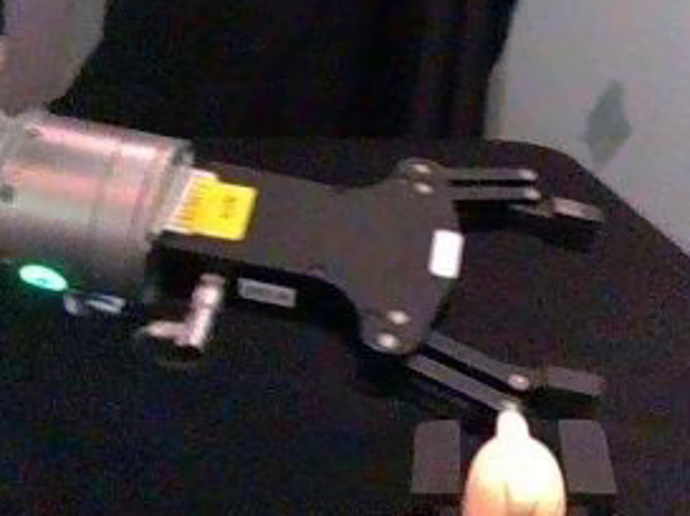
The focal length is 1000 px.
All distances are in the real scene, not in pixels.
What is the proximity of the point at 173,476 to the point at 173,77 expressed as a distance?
0.54m

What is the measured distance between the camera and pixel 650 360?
21.33 inches

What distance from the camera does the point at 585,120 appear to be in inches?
32.10

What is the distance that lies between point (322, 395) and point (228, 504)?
8.7 cm

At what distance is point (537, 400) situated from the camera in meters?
0.31

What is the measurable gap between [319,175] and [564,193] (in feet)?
0.62

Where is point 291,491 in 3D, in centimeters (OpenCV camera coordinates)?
(-2.1, 9.7, 43.9)

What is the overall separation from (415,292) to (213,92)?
0.65 meters

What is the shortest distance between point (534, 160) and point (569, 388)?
53.9 centimetres

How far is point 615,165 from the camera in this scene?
0.77 meters

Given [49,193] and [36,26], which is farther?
[49,193]

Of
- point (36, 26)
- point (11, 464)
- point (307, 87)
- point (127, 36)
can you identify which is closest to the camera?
point (36, 26)

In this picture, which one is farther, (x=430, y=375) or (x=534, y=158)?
(x=534, y=158)

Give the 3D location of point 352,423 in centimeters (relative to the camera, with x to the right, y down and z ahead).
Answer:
(0.5, 7.7, 48.5)

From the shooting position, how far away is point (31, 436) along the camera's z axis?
0.46 m

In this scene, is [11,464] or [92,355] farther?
[92,355]

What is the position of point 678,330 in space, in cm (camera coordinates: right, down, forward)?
(19.5, 4.3, 57.3)

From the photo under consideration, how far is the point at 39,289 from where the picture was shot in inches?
13.76

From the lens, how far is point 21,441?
459mm

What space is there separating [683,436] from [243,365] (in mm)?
222

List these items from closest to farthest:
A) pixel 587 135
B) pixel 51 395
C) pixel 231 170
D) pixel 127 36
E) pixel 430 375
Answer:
pixel 430 375 → pixel 231 170 → pixel 51 395 → pixel 587 135 → pixel 127 36

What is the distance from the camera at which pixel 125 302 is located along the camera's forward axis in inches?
13.84

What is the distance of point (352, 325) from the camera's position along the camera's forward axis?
1.056ft
